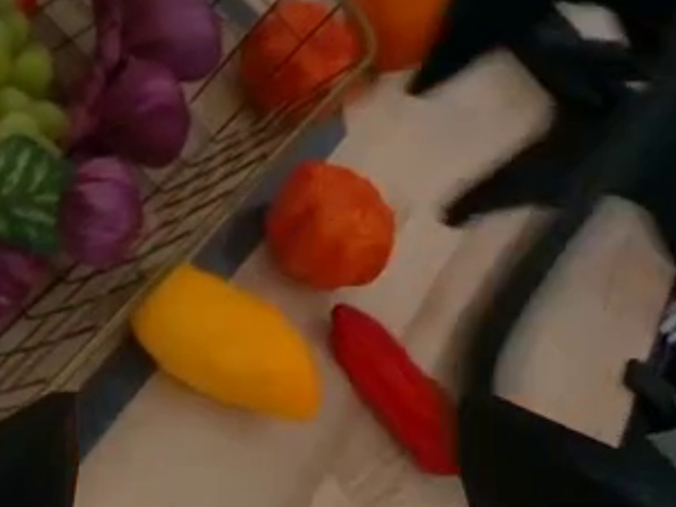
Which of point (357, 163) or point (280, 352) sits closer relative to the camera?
point (280, 352)

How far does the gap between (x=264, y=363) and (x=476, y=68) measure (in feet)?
1.29

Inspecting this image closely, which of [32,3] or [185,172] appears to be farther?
[185,172]

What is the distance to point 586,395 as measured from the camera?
596mm

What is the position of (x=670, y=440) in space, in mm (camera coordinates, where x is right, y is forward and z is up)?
(887, 2127, -513)

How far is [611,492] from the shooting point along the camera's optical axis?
7.7 cm

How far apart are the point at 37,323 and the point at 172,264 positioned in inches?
3.02

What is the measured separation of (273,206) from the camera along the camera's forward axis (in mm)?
447

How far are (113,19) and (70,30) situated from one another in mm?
73

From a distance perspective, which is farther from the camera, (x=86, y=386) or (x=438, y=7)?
(x=438, y=7)

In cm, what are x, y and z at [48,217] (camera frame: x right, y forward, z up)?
(-12.0, 29.0, 1.5)

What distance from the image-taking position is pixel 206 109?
470 mm

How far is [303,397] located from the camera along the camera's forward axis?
38.7cm

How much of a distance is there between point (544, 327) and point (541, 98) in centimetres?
22.7

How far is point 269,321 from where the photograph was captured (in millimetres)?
383

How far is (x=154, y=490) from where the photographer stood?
1.192 feet

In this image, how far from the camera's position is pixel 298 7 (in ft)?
1.56

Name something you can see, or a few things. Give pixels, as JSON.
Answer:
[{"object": "rectangular dark wire basket", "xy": [75, 318]}]
